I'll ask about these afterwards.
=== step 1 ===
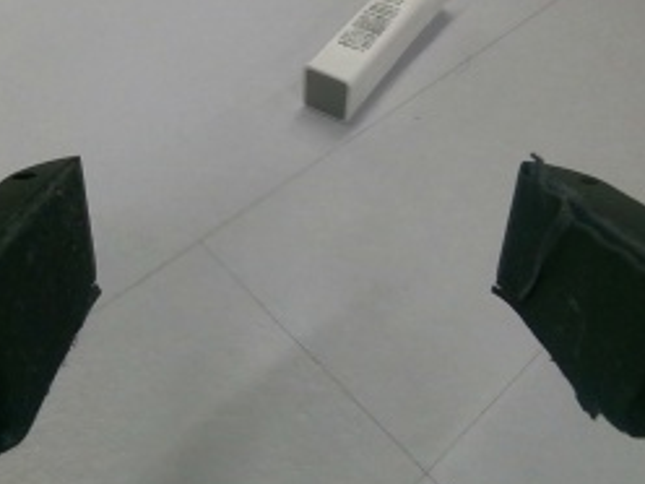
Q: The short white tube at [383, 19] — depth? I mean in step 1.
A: approximately 0.214 metres
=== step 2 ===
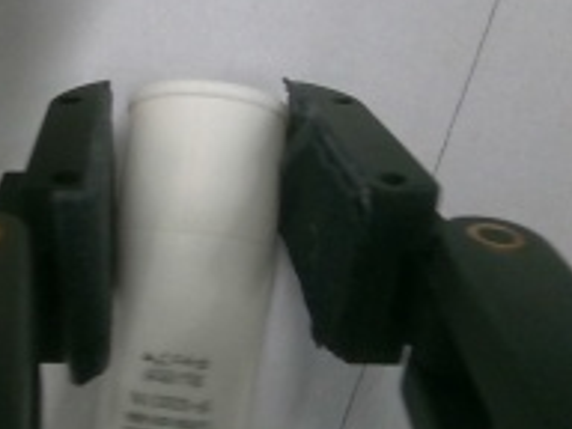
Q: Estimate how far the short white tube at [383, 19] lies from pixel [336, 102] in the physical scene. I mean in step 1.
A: approximately 0.039 metres
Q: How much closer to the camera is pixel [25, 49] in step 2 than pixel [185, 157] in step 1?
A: 0.089 metres
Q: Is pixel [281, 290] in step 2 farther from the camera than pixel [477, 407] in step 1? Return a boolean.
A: false
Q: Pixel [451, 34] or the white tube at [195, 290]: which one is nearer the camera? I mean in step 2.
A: the white tube at [195, 290]
